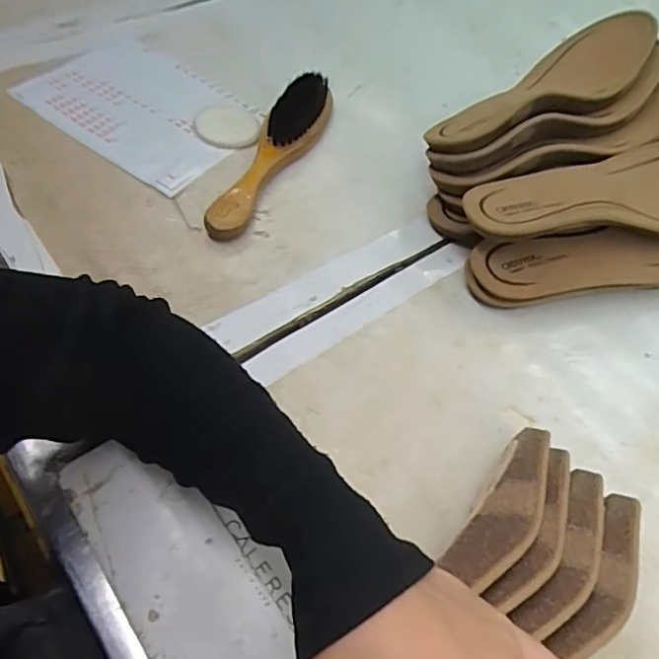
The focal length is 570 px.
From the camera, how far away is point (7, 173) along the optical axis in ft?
1.590

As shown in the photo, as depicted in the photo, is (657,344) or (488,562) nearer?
(488,562)

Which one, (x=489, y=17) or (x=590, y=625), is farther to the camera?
(x=489, y=17)

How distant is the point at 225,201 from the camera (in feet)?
1.556

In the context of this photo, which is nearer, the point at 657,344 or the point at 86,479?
the point at 86,479

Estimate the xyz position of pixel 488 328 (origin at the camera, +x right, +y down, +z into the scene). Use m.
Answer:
(0.125, -0.001, 0.445)

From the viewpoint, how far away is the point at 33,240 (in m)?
0.449

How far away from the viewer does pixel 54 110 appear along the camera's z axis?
0.532m

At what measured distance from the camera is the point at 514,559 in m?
0.277

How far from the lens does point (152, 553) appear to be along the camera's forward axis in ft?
1.099

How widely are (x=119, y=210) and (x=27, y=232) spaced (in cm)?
7.4

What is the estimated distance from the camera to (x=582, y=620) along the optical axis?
0.266 meters

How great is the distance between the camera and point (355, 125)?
587 millimetres

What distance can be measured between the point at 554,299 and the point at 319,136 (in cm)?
27.1

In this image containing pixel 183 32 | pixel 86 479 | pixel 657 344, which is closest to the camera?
pixel 86 479

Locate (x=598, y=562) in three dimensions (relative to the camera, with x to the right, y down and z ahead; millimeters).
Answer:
(135, 117, 284)

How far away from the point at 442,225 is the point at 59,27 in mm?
443

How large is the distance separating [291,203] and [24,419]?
283 millimetres

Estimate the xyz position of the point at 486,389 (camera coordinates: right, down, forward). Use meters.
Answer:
(0.114, 0.043, 0.412)

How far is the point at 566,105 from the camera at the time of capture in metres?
0.474

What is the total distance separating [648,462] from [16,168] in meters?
0.547

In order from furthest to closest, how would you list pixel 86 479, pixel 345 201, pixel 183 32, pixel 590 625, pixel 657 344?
pixel 183 32
pixel 345 201
pixel 657 344
pixel 86 479
pixel 590 625

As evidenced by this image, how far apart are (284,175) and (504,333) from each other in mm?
240
